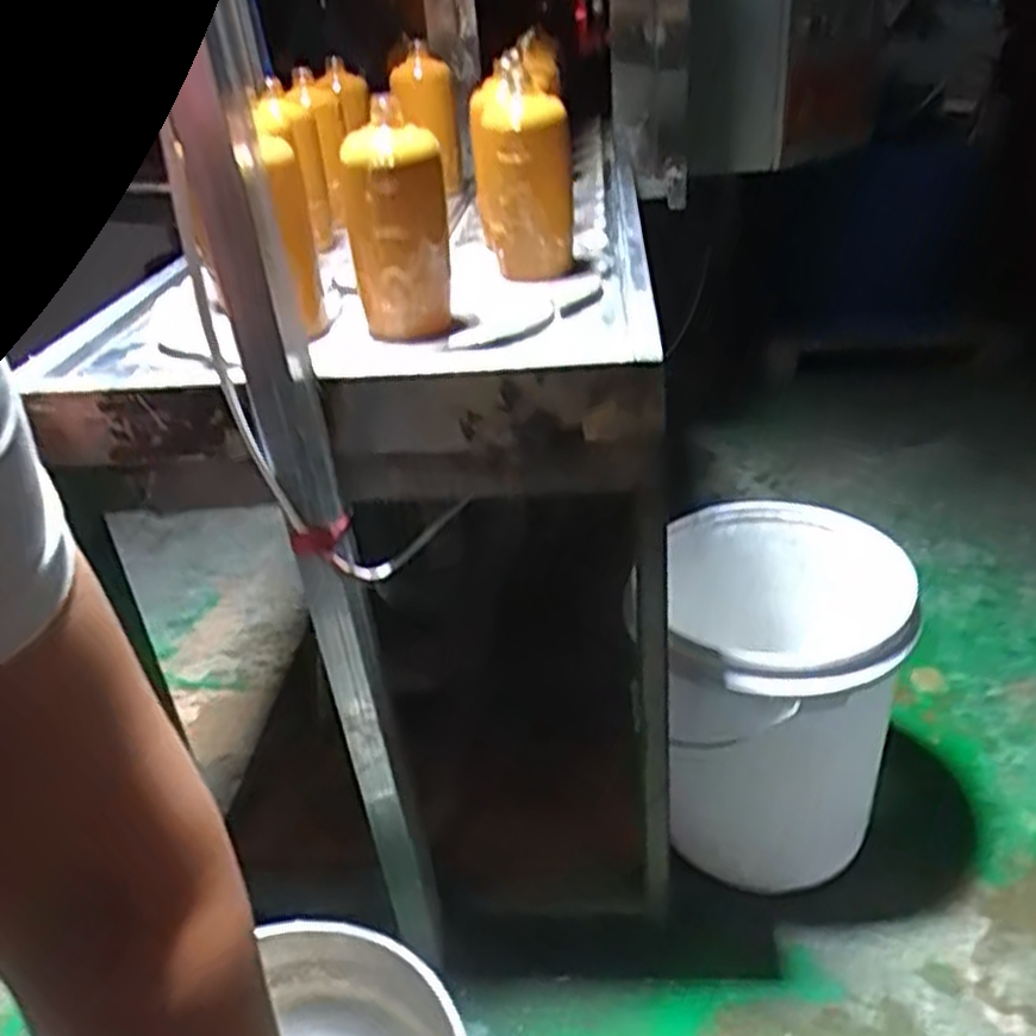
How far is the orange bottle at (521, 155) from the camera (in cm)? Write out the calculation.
Edges: (529, 30), (552, 279)
Actual size ≈ 25.1 cm
Size in pixels = √((552 - 529)² + (279 - 30)²) = 250 px
Focal length ≈ 950 px
Depth = focal length · actual size / size in pixels = 950 · 25.1 / 250 = 95.4 cm
